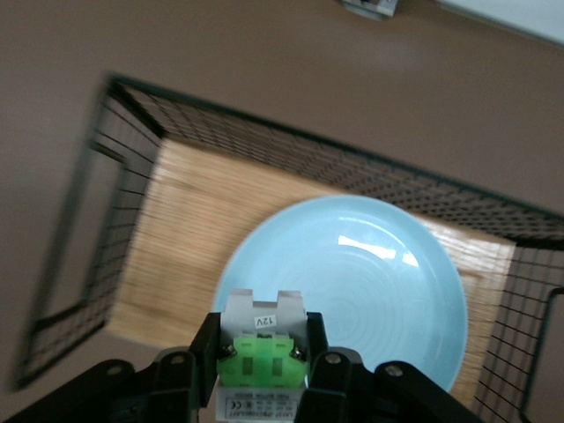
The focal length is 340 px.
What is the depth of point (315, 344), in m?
0.131
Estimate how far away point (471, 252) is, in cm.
25.9
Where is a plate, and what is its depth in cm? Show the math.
Position in the image: (367, 266)
Opposite edges: (248, 236), (466, 320)
Apparent size = √((466 − 248)² + (320 − 236)²) = 234 px
Physical size ≈ 16.4 cm
Depth = focal length × physical size ÷ apparent size = 340 × 16.4 ÷ 234 = 23.8 cm
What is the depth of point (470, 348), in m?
0.257
